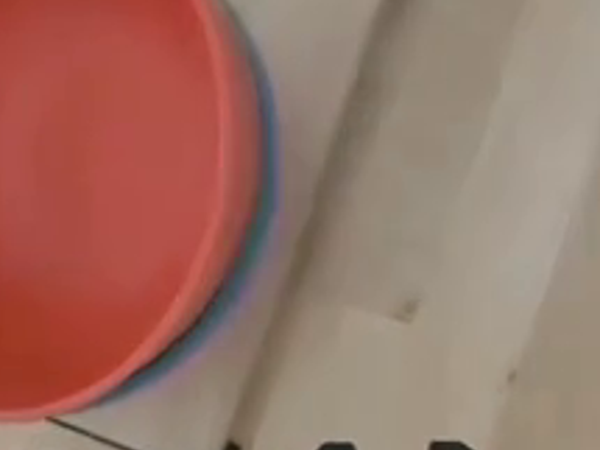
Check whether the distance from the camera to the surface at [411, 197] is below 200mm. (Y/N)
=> N.
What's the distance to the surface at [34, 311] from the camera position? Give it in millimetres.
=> 294
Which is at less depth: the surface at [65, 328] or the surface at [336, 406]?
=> surface at [65, 328]
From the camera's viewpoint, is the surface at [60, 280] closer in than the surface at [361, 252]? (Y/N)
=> Y.
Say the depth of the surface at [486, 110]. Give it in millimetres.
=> 384
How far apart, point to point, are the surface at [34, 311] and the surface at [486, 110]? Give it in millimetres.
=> 202
